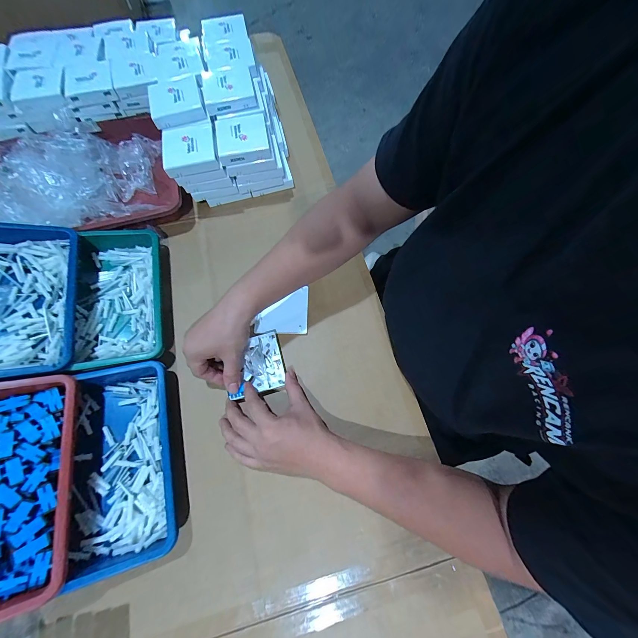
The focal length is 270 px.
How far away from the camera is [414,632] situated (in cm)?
31.9

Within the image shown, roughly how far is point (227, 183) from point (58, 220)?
279 mm

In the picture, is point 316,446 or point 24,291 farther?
point 24,291

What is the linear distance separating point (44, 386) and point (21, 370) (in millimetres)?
33

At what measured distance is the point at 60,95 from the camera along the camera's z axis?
493mm

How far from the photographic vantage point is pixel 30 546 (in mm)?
301

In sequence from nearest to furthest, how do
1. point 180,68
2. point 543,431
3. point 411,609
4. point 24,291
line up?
point 543,431 < point 411,609 < point 24,291 < point 180,68

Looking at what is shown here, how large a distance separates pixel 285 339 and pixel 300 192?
1.033 feet

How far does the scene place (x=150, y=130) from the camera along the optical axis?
0.586 metres

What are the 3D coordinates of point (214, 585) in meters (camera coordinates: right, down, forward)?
(-0.128, 0.328, 0.337)

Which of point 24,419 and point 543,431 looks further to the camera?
point 24,419

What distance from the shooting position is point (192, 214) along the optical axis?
53.7cm

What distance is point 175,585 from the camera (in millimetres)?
338

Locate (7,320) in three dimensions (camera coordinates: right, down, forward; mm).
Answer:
(-434, 2, 381)

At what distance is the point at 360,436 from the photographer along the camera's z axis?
390 millimetres

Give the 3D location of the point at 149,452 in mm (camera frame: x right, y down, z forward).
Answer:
(-228, 180, 369)

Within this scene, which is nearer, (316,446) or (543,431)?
(543,431)

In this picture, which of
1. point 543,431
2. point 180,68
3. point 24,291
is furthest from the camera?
point 180,68

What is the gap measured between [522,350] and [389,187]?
21.4 centimetres

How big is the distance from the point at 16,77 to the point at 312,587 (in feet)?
3.201

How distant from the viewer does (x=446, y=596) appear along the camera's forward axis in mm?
328

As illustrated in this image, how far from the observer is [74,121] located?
1.732 ft

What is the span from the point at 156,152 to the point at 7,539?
0.638 m
